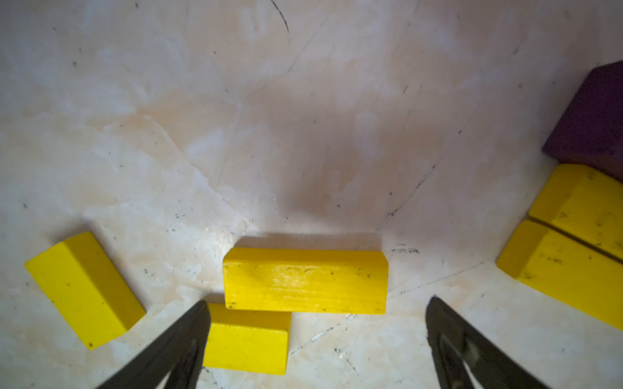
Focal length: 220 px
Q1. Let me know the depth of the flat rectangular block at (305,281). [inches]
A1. approximately 4.7 inches

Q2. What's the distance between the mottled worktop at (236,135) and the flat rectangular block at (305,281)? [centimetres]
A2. approximately 8.5 centimetres

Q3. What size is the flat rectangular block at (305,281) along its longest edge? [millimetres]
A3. approximately 90 millimetres

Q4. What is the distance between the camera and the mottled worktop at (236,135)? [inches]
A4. approximately 4.8 inches

